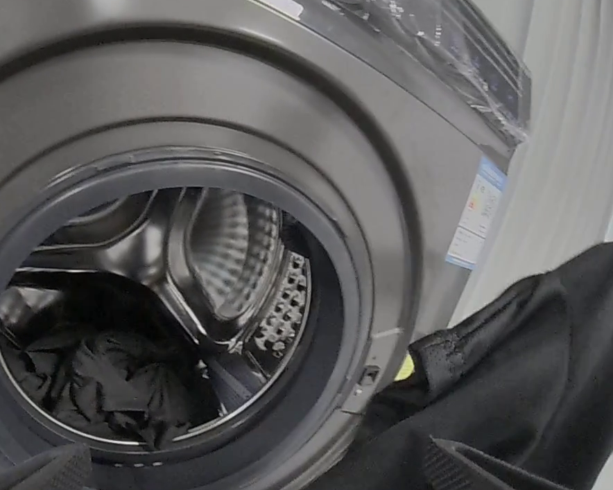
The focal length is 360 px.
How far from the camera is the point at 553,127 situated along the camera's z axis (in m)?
1.220

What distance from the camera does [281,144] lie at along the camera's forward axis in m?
0.239

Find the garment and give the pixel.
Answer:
(540,357)

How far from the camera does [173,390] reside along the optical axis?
0.441 meters

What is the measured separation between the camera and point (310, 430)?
0.348m

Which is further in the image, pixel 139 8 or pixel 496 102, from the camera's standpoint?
pixel 496 102

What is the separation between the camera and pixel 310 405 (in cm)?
34.1

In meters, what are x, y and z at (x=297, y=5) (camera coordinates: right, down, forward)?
(-0.001, -0.149, 0.202)

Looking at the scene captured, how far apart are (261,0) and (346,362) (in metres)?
0.306

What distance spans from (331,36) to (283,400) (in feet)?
1.132

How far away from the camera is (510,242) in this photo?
1.266 metres

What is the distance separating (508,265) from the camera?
131.4 centimetres

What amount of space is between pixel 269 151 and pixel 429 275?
217 millimetres

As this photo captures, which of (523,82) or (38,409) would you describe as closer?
(38,409)

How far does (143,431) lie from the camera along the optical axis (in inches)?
13.24

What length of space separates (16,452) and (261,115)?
310 mm

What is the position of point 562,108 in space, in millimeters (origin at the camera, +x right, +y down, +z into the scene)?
(1017, -535, 1231)

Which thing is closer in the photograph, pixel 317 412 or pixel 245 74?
pixel 245 74

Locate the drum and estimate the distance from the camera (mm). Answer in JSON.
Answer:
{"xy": [238, 260], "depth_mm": 596}
